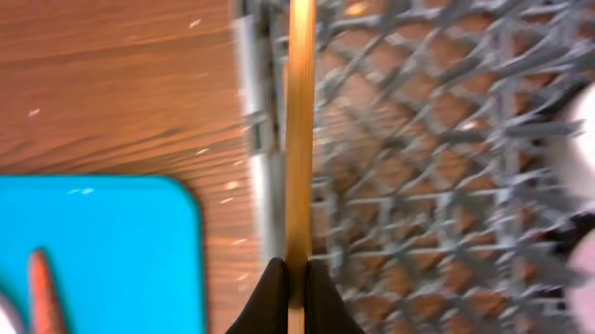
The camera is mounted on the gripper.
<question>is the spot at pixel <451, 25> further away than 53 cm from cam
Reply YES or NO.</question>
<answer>NO</answer>
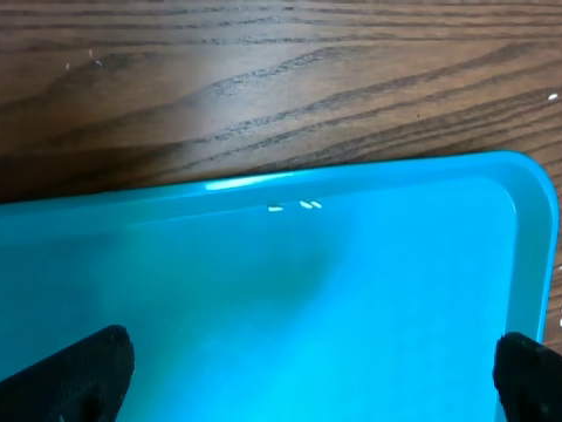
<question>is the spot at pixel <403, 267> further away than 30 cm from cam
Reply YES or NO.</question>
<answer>NO</answer>
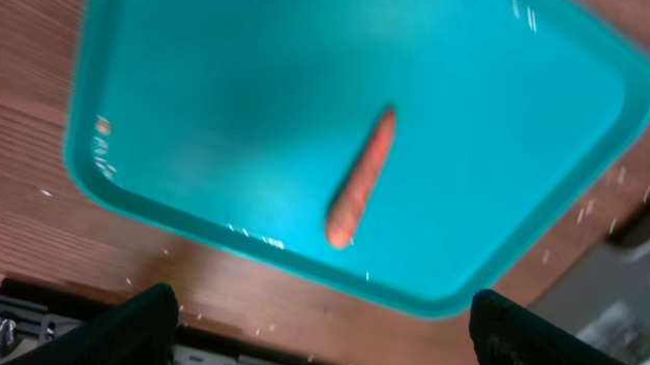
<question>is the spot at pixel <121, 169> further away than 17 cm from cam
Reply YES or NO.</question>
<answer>YES</answer>
